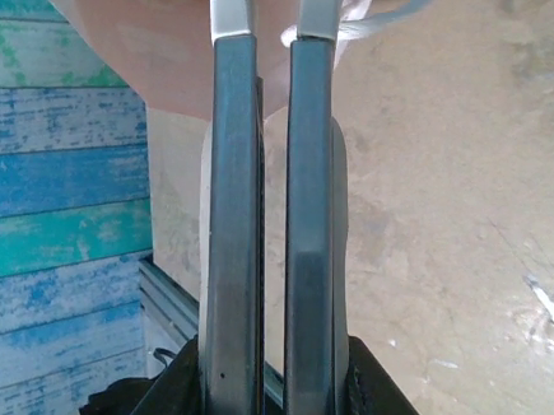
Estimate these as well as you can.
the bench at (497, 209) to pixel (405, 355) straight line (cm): 11.4
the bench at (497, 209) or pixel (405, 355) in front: bench at (497, 209)
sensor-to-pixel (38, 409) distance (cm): 71.9
